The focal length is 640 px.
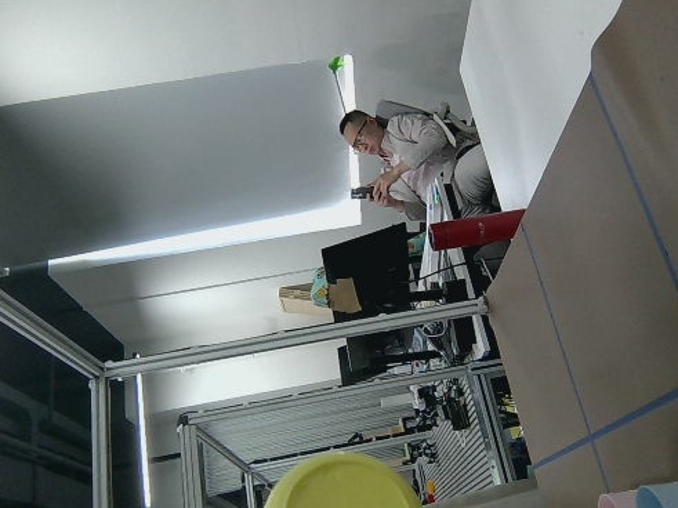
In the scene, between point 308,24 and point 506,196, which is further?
point 308,24

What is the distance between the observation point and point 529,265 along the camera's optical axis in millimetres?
1163

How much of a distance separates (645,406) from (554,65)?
654mm

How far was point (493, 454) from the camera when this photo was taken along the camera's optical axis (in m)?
1.950

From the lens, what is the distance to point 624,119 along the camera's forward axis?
2.416 ft

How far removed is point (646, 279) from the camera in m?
0.743

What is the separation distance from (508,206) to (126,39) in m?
2.290

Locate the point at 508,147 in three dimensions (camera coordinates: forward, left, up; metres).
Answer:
(1.492, -0.400, 0.252)

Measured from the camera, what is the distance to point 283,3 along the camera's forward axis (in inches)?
120.92

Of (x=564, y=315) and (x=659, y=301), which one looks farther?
(x=564, y=315)

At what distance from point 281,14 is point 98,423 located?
229.9cm

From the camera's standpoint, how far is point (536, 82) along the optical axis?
1.258 metres

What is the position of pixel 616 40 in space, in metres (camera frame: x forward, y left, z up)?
(0.724, -0.319, 0.245)

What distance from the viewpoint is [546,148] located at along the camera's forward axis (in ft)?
4.136

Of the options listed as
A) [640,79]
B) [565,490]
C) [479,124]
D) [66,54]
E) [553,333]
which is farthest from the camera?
[66,54]

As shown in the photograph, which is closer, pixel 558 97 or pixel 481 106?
pixel 558 97

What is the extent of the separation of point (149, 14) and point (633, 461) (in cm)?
286.2

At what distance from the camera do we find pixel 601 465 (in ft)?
3.187

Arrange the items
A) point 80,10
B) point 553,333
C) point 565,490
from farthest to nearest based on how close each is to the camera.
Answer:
point 80,10 → point 565,490 → point 553,333

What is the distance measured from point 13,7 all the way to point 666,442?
3.085m

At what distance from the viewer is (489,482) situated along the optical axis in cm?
198.7

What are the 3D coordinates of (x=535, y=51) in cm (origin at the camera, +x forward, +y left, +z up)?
(124.1, -38.3, 39.6)

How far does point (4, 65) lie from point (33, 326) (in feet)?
8.075
